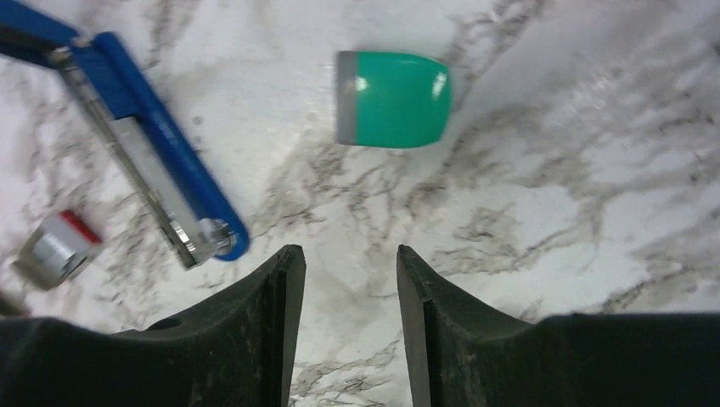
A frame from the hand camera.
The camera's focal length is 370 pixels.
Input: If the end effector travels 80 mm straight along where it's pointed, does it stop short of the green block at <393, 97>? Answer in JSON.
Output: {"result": false}
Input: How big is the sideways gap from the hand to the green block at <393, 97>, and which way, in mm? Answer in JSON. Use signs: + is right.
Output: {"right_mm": 19}
